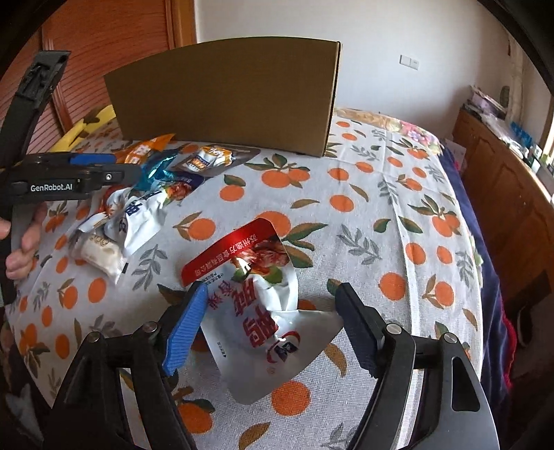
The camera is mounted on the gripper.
If I'm looking through this camera, how far away is the red-and-white pouch located at <262, 305>, in cm?
Answer: 9.7 centimeters
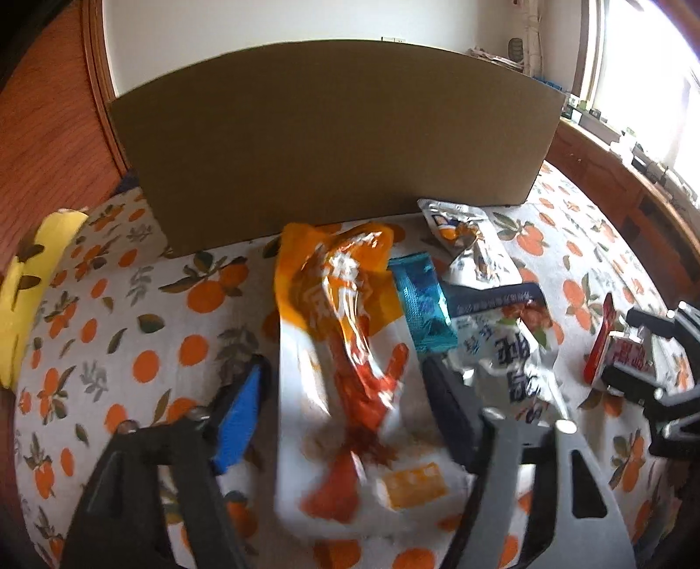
If I'm looking through this camera, how far away is the teal wrapper located at <422, 301>, in cm?
Answer: 12.0 centimeters
